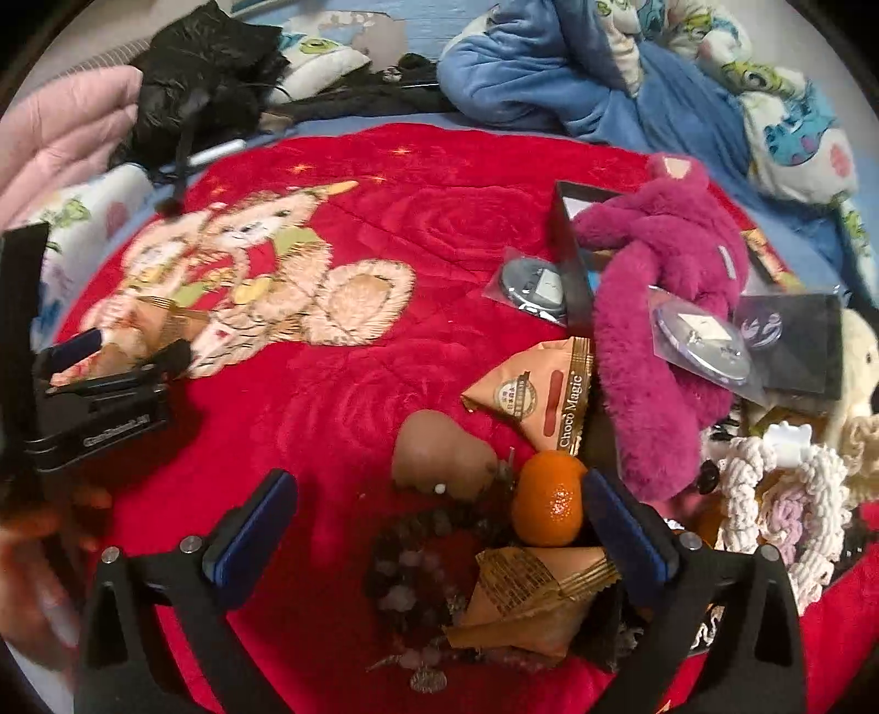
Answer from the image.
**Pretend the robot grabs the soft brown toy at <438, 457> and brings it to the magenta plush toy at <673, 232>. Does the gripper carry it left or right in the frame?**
right

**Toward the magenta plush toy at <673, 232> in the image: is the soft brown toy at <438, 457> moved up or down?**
up

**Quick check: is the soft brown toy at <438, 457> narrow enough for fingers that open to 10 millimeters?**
No

